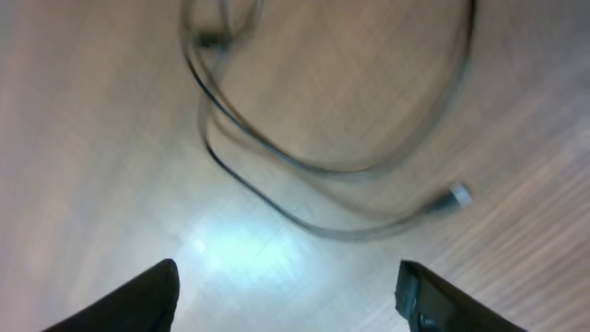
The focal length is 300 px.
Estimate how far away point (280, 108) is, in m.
0.230
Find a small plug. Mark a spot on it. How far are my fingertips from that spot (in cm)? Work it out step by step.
Where the fingertips would meet: at (291, 274), depth ≈ 9.5 cm
Small plug: at (454, 199), depth ≈ 19.0 cm
Ahead = object depth - fingertip depth = 19.0 - 9.5 = 9.5 cm
Right of the fingertips ≈ 10.4 cm
Down from the fingertips ≈ -1.3 cm
Straight-line distance = √(ahead² + right² + down²) = √(9.5² + 10.4² + (-1.3)²) = 14.1 cm
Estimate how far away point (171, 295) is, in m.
0.089
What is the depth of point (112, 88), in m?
0.304
